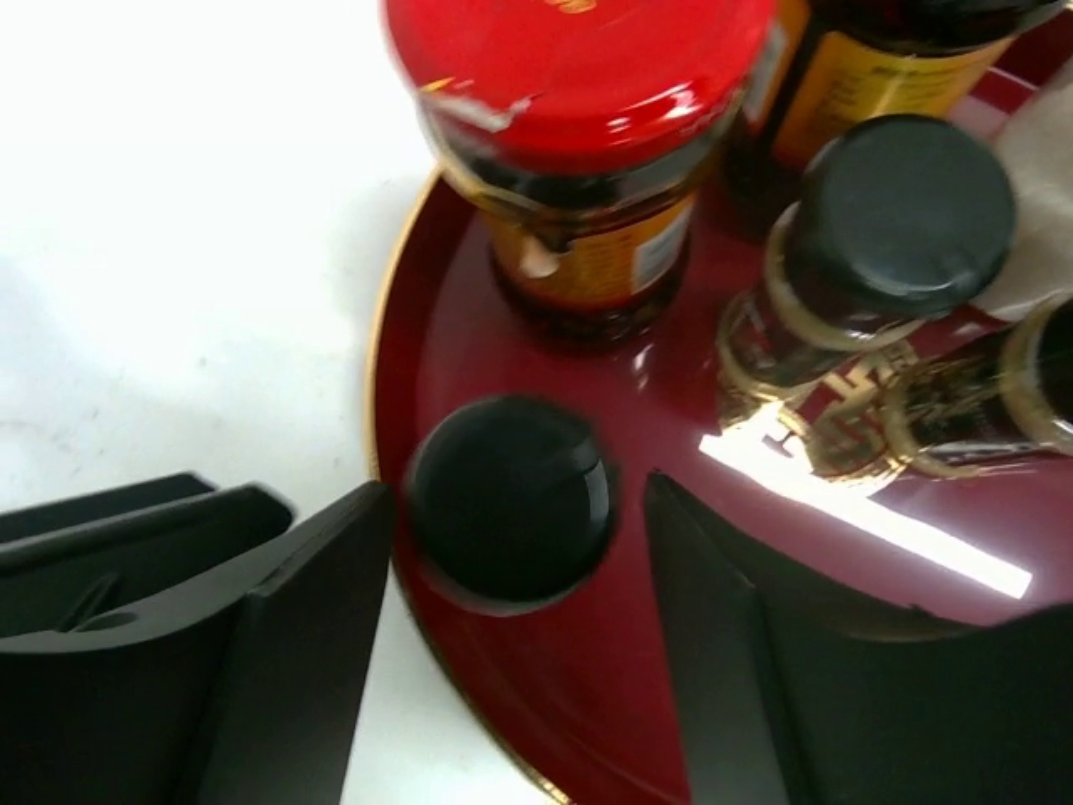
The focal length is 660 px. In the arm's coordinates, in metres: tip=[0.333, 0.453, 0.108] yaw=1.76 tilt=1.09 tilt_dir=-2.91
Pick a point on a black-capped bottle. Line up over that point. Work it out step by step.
Black-capped bottle: pixel (507, 487)
Spot straight below the gripper: (517, 493)
Offset right in the picture ≈ 0.002 m
Offset up in the picture ≈ 0.000 m
Picture right, in the arm's axes = (cos(yaw), sin(yaw)) = (cos(1.76), sin(1.76)) = (-0.188, 0.982)
Picture up, in the arm's axes = (-sin(yaw), cos(yaw)) = (-0.982, -0.188)
Move = offset right * picture right + offset up * picture up = 0.002 * (-0.188, 0.982) + 0.000 * (-0.982, -0.188) = (0.000, 0.002) m
Target = tip + move = (0.333, 0.453) + (0.000, 0.002) = (0.333, 0.455) m
Length of the move = sqrt(0.000^2 + 0.002^2) = 0.002 m
Lined up to begin with (within 0.02 m)? 0.002 < 0.02, so yes
